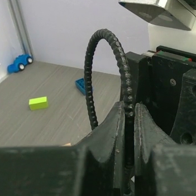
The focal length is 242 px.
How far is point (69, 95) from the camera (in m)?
0.775
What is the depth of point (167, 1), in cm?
13.9
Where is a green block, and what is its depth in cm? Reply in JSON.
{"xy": [39, 103], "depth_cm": 71.3}
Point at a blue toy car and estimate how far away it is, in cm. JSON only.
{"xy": [19, 62], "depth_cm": 88.7}
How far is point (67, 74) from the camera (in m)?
0.874
